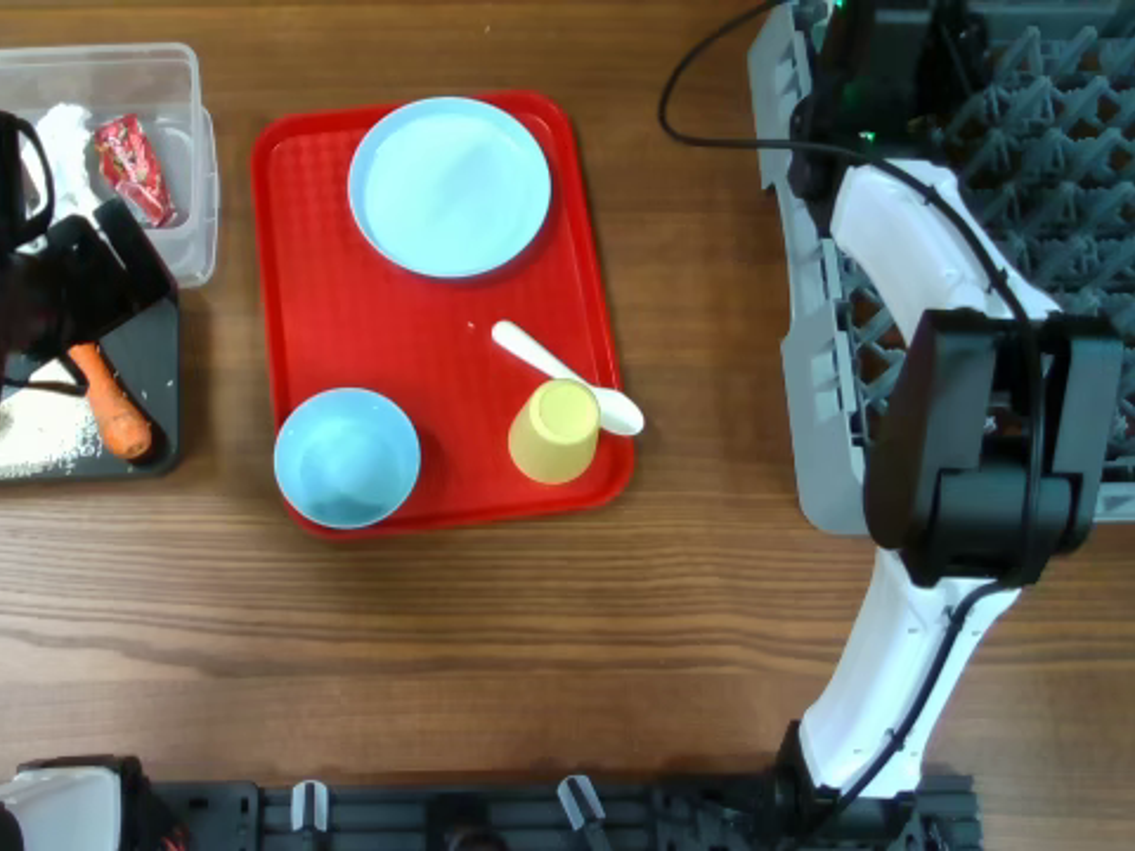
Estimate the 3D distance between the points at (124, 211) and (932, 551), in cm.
49.7
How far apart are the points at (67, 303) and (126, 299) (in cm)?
3.9
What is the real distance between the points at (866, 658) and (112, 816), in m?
0.46
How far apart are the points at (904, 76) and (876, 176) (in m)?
0.09
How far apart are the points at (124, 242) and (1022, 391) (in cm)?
51.1
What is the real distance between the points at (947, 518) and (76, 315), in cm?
48.6
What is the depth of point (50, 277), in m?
0.61
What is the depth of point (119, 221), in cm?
66.8
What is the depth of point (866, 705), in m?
0.62
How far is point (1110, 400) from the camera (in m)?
0.51
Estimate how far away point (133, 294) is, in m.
0.65
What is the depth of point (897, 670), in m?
0.60
